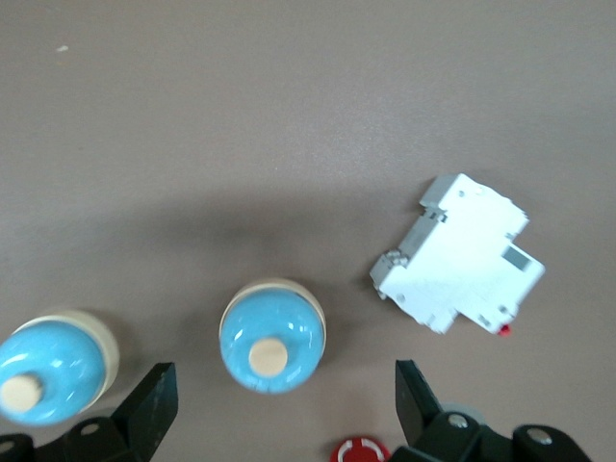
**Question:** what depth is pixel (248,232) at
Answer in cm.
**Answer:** 22.2 centimeters

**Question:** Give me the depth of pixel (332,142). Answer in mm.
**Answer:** 214 millimeters

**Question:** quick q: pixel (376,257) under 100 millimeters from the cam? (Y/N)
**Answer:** N

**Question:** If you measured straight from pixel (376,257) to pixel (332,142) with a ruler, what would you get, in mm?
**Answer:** 72 millimeters

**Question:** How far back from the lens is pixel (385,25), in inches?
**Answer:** 8.1 inches

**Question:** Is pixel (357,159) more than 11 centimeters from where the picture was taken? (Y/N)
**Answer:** Y

